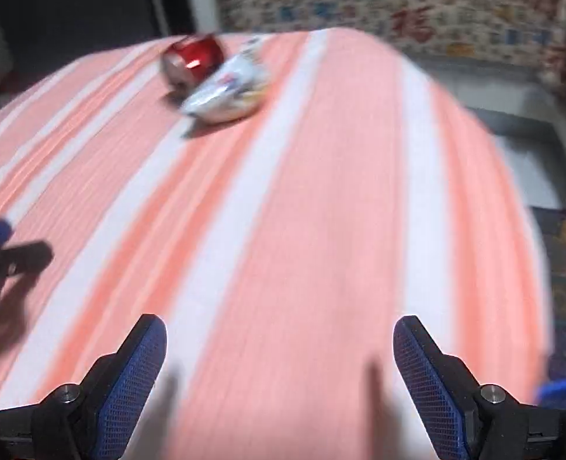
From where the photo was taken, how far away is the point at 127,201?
0.801 feet

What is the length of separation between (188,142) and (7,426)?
0.26 metres

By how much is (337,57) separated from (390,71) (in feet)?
0.21

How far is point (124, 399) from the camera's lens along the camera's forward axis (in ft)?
0.27

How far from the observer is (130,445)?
5.31 inches

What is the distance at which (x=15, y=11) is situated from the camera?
92.5 cm

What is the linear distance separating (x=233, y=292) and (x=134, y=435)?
0.09 metres

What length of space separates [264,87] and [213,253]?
0.552 ft

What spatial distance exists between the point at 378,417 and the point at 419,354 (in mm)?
62

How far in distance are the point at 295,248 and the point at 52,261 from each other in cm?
16.7

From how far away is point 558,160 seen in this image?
0.87m

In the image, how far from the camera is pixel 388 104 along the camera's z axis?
284mm

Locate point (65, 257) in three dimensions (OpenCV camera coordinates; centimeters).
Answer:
(-14.8, 1.9, 21.4)

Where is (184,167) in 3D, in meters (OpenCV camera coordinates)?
(-0.074, -0.047, 0.262)

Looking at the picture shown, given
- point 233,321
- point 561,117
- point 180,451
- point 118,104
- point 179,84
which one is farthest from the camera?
point 561,117

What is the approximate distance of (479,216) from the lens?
197 millimetres

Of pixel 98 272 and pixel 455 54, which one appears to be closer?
pixel 98 272

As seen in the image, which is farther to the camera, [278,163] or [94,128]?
[94,128]

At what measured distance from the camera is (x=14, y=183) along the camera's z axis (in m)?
0.28

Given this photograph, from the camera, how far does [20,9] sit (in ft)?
3.00

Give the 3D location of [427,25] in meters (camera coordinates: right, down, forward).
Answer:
(0.372, -0.521, 0.764)

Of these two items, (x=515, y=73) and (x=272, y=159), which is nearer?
(x=272, y=159)

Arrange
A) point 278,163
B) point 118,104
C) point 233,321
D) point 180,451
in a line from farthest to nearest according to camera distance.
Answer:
point 118,104, point 278,163, point 233,321, point 180,451
